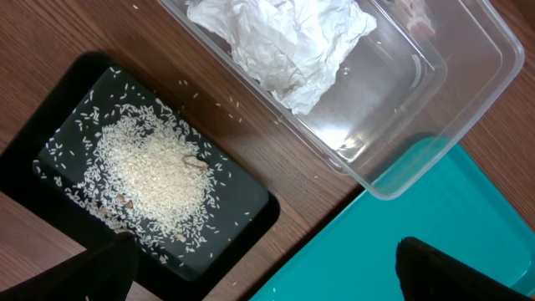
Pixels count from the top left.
1. If the gripper moves 9 cm in the direction it points, is it still short of the napkin near (284, 46), or not? Answer yes or no.
yes
2. If the gripper moves 48 cm in the direction it points, is it still short of the teal tray near (418, 201), or not? Answer yes or no.
no
3. If the gripper moves 41 cm in the direction it points, is it still short of the rice grains near (150, 175), or not? Answer yes or no.
no
4. If the gripper moves 15 cm in the direction it points, is it still short of the black tray near (242, 196), or not? Answer yes or no.
yes
5. Q: in the tool frame, how should the end effector translate to align with the napkin near (284, 46)?
right: 1.7 cm, up: 4.6 cm
